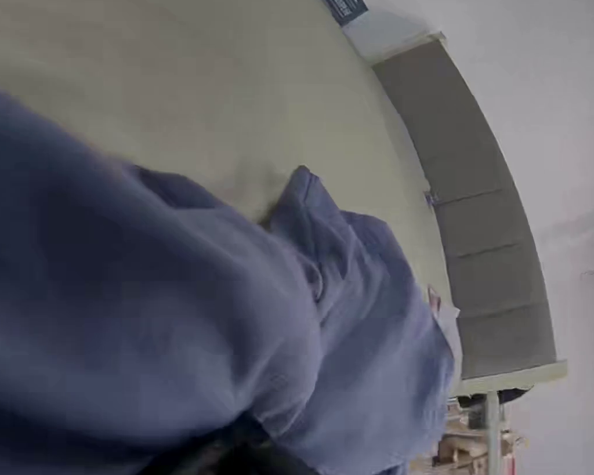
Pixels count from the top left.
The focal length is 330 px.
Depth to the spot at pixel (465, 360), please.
73.7 centimetres.
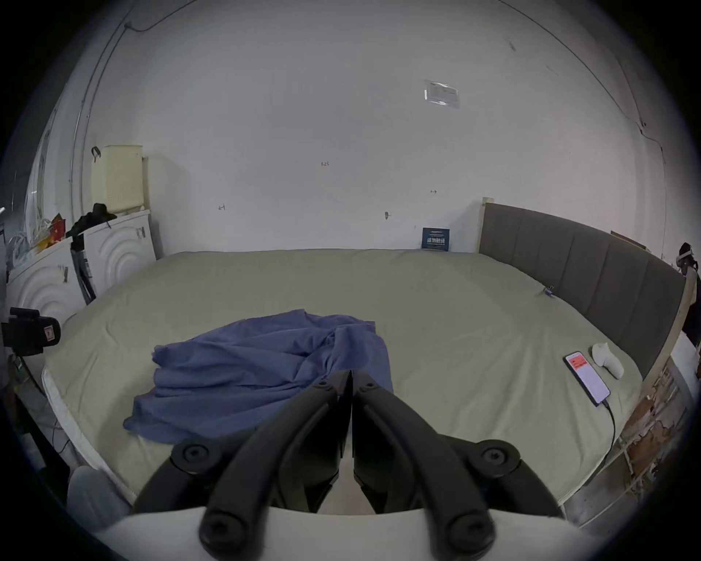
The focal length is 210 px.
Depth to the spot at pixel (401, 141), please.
94.0 centimetres.
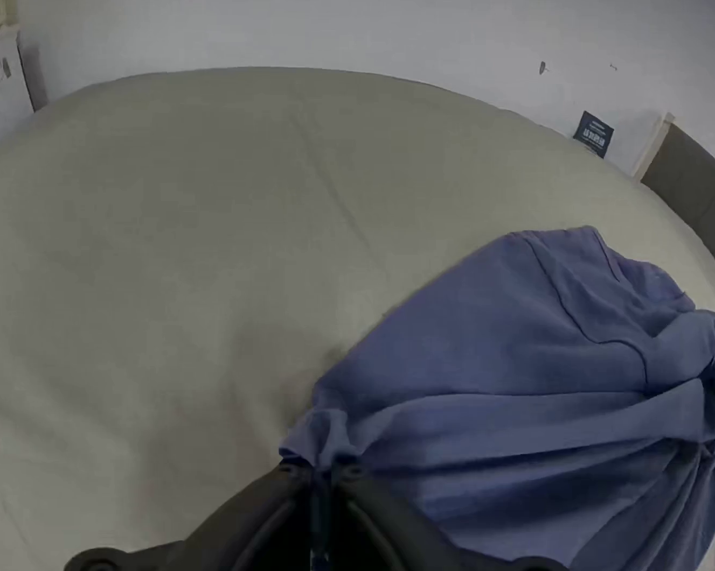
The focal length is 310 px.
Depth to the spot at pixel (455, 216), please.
23.1 centimetres.
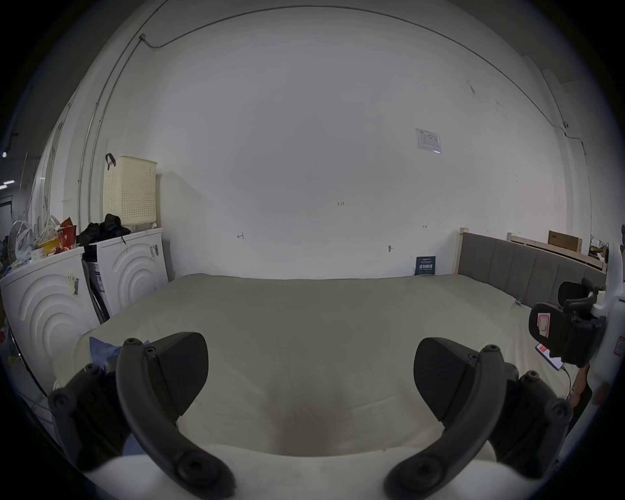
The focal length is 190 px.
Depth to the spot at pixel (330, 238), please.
114.1 centimetres.
